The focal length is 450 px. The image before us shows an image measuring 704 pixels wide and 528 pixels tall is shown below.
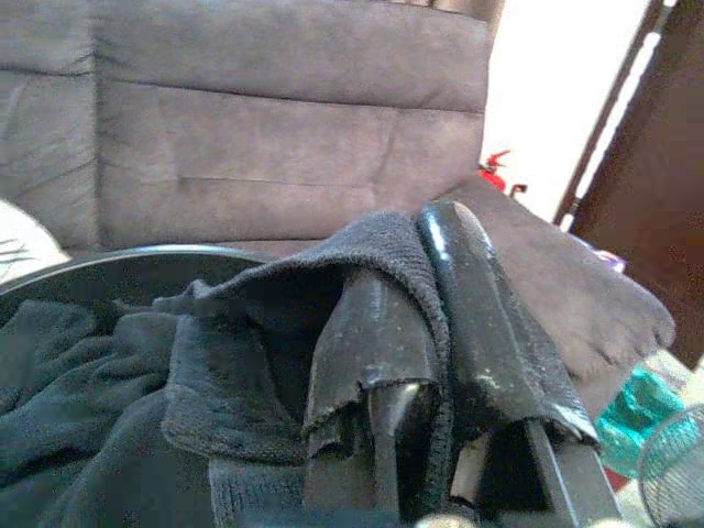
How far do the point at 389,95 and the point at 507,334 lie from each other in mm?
1022

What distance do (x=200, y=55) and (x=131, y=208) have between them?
32.9 centimetres

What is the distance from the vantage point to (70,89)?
824mm

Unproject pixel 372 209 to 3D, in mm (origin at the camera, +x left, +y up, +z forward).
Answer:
(-44, 116, 1020)

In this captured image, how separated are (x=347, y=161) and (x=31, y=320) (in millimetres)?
785

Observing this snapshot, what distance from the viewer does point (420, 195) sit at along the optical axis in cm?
106.1

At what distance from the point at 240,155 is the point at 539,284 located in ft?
2.072

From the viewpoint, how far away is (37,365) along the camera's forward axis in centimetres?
22.9

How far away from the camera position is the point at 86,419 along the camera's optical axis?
19.3 cm

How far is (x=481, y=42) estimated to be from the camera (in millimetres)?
1060

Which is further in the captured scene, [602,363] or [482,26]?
[482,26]

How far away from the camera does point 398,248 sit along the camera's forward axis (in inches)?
2.81

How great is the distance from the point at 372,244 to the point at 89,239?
0.957m

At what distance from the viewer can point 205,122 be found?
2.914 feet

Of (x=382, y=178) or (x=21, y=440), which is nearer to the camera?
(x=21, y=440)

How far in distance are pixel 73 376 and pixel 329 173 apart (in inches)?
31.42

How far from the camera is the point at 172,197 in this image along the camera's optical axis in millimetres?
882

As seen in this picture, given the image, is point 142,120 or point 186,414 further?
point 142,120

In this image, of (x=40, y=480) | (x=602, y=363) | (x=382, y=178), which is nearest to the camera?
(x=40, y=480)

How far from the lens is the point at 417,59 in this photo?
1.001m

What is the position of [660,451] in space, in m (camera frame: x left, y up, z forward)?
(-0.519, -0.322, 0.750)

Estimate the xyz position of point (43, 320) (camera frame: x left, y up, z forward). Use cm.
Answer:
(18.3, -3.6, 26.2)

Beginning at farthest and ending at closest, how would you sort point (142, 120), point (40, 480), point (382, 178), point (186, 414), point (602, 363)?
point (382, 178) → point (142, 120) → point (602, 363) → point (40, 480) → point (186, 414)
